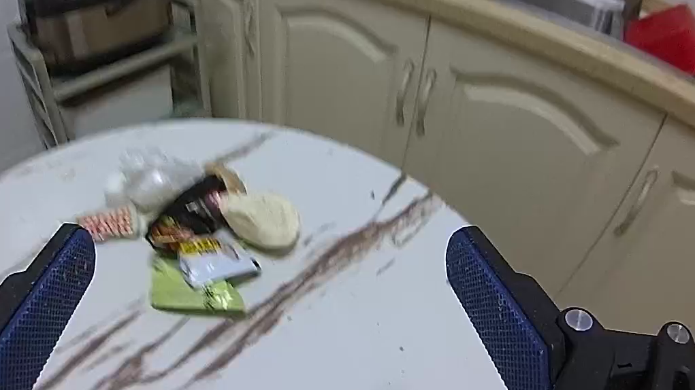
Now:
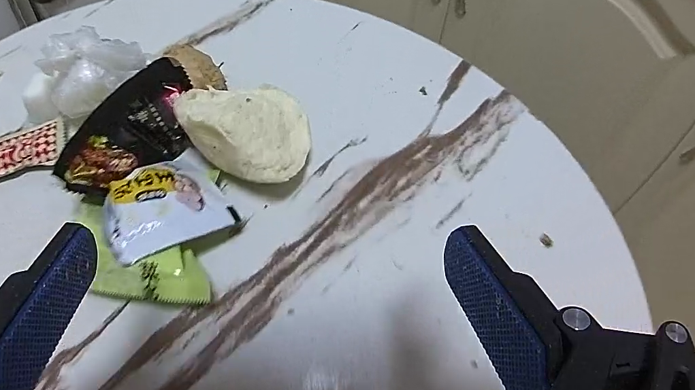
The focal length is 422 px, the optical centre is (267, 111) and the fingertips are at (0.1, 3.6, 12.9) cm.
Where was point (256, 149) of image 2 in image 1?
[268, 227]
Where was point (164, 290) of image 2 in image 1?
[217, 303]
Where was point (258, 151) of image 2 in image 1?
[269, 228]
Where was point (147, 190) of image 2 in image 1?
[205, 249]
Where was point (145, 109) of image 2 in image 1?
[197, 203]
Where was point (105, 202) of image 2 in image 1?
[179, 255]
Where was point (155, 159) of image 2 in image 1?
[204, 232]
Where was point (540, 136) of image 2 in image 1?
[452, 220]
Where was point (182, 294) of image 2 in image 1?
[228, 305]
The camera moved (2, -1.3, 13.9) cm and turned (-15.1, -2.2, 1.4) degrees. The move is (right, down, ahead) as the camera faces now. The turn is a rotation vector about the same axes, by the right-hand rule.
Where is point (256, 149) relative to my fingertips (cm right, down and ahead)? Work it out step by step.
Same point in image 1: (268, 227)
Lens distortion: too large to triangulate
Depth by eye ≈ 18.8 cm
Right of the camera = (x - centre x) * depth / focal length = (256 - 267) * 18.8 / 422 = -0.5 cm
Down from the camera = (y - centre y) * depth / focal length = (149 - 111) * 18.8 / 422 = 1.7 cm
From the fingertips = (right, down, depth) - fingertips = (-0.5, 1.7, 18.8) - (0.1, 3.6, 12.9) = (-0.6, -1.9, 5.9) cm
Between the fingers? no
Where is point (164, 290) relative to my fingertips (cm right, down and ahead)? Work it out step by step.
Same point in image 1: (217, 303)
Lens distortion: too large to triangulate
Depth by eye ≈ 15.3 cm
Right of the camera ≈ -4.1 cm
Down from the camera ≈ 7.1 cm
From the fingertips = (right, down, depth) - fingertips = (-4.1, 7.1, 15.3) - (0.1, 3.6, 12.9) = (-4.2, 3.5, 2.4) cm
Between the fingers? no
